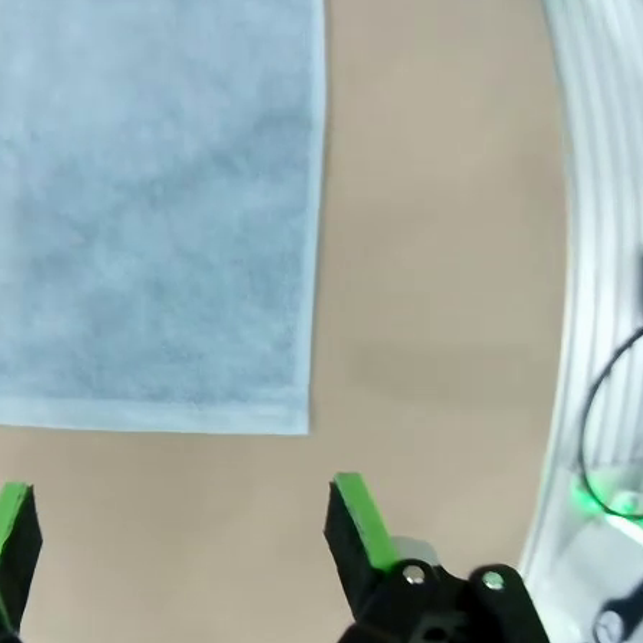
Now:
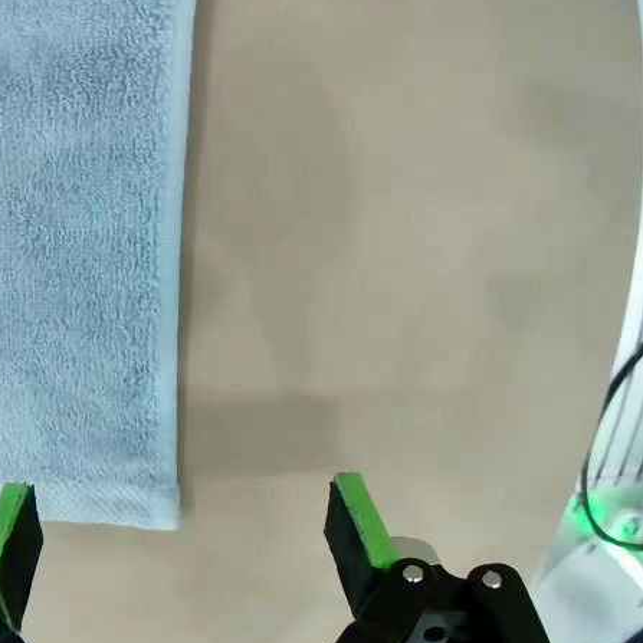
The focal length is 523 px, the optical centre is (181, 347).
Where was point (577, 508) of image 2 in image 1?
[581, 490]
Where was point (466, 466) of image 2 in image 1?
[477, 396]
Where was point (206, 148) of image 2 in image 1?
[326, 217]
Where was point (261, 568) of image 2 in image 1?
[359, 473]
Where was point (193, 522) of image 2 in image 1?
[318, 438]
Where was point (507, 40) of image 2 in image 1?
[473, 152]
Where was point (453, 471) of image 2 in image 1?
[470, 399]
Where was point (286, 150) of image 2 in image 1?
[365, 218]
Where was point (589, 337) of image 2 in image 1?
[540, 313]
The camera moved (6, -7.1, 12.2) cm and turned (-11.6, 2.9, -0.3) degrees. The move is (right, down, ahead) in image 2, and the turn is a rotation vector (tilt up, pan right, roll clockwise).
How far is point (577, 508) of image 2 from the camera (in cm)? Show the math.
Same point in image 1: (581, 490)
Lens distortion: too large to triangulate
Depth ≈ 32.5 cm
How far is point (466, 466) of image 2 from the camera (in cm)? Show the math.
Same point in image 1: (477, 396)
Lens distortion: too large to triangulate
Depth ≈ 16.8 cm
